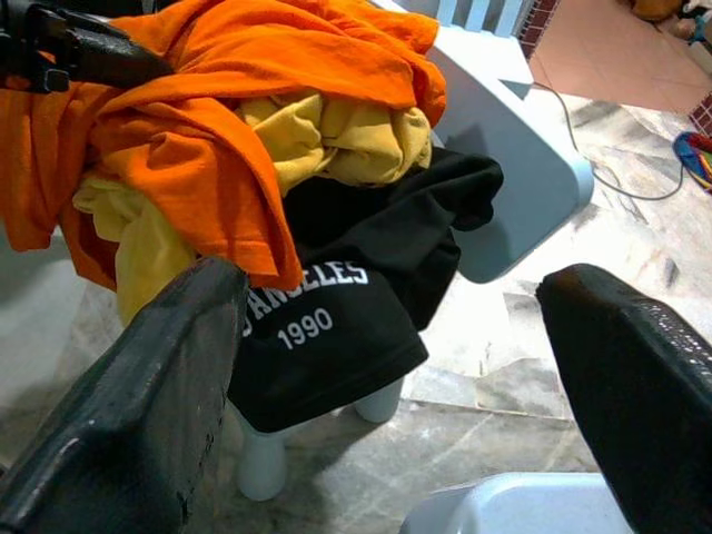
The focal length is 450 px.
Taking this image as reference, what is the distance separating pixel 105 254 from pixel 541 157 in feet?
1.303

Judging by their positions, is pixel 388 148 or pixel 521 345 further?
pixel 521 345

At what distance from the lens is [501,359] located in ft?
3.346

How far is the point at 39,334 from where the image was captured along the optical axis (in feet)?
2.896

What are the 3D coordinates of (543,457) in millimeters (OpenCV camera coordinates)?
(380, 393, 903)

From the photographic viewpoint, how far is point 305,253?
1.110 feet

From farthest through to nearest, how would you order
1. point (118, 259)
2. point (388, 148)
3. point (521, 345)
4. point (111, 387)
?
point (521, 345) → point (388, 148) → point (118, 259) → point (111, 387)

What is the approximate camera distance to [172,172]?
264mm

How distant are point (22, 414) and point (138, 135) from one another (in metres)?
0.766

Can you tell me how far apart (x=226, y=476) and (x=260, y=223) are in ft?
2.176

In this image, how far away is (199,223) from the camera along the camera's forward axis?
0.272 metres

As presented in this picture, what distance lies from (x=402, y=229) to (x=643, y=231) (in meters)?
1.321

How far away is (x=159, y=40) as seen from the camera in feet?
1.116

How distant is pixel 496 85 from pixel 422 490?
0.703m

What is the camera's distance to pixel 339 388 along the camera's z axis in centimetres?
31.6

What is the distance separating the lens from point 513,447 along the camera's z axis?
904 millimetres

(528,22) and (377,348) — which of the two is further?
(528,22)

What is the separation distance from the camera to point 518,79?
1199 millimetres

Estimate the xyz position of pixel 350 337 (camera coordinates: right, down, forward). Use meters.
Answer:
(-0.002, 0.053, 0.316)

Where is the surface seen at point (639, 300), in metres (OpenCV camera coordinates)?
(0.048, 0.007, 0.075)

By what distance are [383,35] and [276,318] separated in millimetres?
245

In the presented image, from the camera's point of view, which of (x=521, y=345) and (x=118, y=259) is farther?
(x=521, y=345)

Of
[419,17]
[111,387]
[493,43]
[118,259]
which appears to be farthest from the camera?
[493,43]
